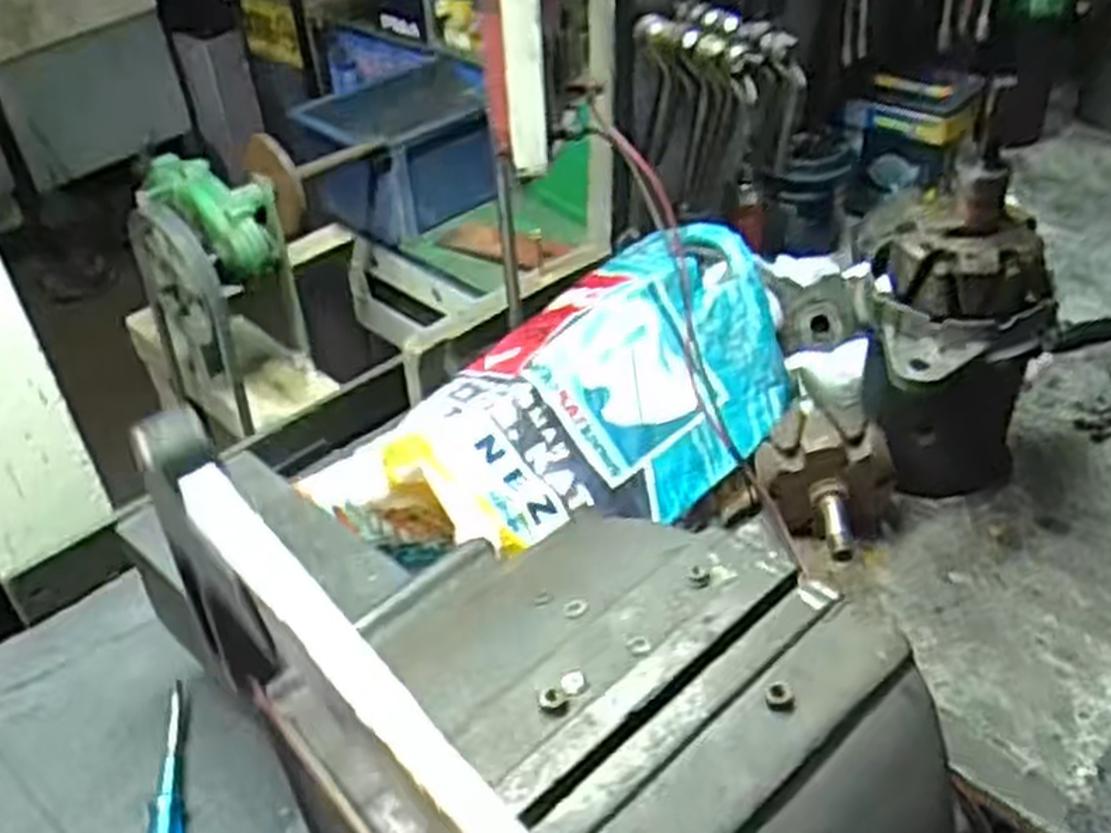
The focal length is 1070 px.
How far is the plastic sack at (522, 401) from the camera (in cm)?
77.1
